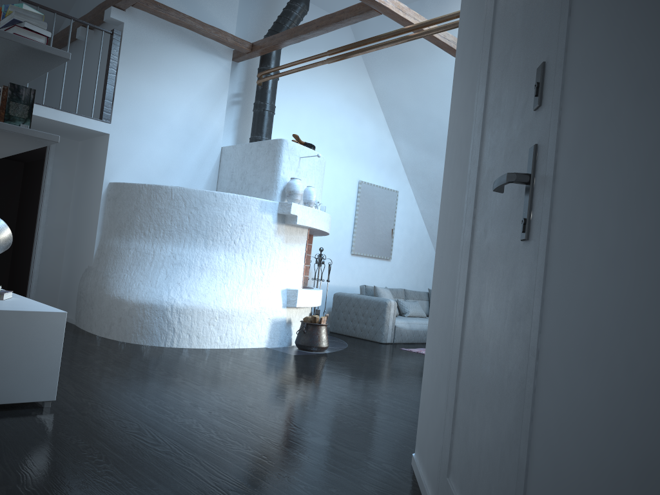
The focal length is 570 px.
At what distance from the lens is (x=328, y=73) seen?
28.3 feet

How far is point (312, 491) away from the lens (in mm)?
2263

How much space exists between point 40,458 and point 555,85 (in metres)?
2.29

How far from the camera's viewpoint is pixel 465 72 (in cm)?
248

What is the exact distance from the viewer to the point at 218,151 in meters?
7.17

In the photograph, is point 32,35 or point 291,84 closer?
point 32,35

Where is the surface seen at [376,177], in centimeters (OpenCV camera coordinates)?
(76, -116, 946)

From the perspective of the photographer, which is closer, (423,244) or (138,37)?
(138,37)

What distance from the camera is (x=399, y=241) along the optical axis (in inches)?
392

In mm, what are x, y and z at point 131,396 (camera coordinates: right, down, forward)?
(-1190, 896, 3433)

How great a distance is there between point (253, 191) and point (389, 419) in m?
3.72

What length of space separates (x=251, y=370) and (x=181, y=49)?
4.09 meters

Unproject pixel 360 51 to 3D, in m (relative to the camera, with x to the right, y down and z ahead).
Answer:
(0.31, -2.01, 5.86)

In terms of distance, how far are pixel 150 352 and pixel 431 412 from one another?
3350 mm

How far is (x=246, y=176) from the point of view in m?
6.74

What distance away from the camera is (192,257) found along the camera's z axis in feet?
19.1

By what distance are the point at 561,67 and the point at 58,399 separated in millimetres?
3079

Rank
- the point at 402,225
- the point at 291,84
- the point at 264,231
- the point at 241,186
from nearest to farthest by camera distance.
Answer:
the point at 264,231
the point at 241,186
the point at 291,84
the point at 402,225

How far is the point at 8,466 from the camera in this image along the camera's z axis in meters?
2.18

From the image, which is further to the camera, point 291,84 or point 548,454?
point 291,84

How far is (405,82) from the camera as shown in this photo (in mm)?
8852

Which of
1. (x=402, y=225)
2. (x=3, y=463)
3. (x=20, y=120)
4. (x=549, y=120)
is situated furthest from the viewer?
(x=402, y=225)

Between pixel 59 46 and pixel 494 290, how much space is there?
25.7 ft
